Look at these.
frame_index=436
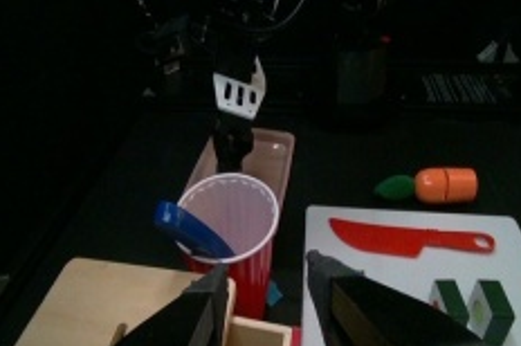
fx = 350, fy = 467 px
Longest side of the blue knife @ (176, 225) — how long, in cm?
6.1
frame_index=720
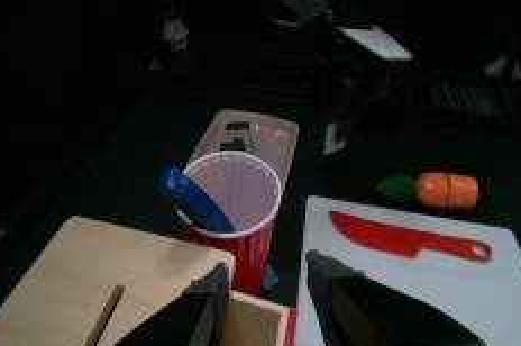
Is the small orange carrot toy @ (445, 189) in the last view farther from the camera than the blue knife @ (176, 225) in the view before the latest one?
Yes
